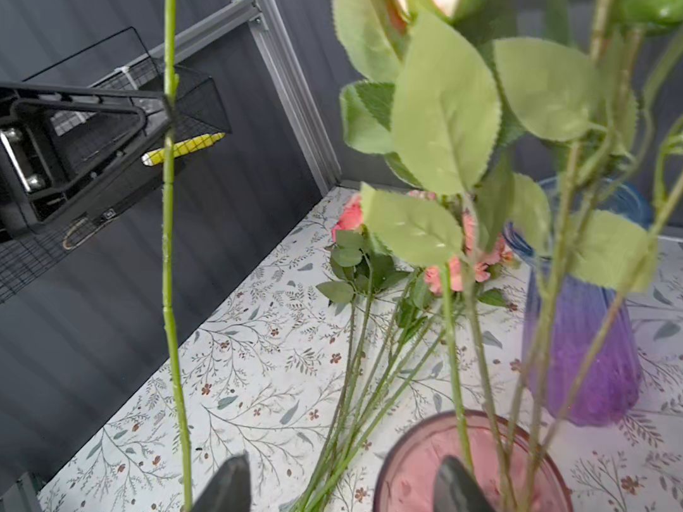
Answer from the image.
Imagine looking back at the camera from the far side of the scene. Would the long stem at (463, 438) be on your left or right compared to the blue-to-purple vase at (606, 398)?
right
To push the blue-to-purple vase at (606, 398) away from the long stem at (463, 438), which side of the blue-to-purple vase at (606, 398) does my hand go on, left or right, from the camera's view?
left
